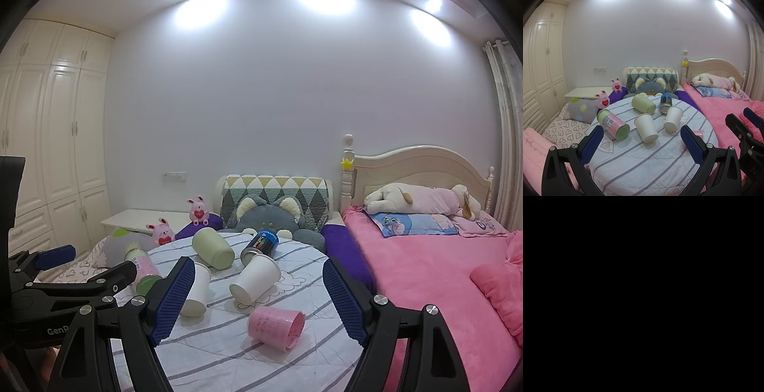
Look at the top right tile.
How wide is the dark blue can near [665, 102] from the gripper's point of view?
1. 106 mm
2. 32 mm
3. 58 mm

3. 58 mm

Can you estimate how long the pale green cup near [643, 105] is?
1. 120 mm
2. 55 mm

1. 120 mm

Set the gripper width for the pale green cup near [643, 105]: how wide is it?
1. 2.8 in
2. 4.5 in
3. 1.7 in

1. 2.8 in

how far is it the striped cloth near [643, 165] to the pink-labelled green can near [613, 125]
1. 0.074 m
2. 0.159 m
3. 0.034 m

2. 0.159 m

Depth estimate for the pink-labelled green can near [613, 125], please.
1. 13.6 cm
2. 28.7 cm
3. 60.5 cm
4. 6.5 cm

2. 28.7 cm

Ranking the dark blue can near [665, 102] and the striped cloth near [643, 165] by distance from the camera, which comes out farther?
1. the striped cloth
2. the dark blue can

2. the dark blue can

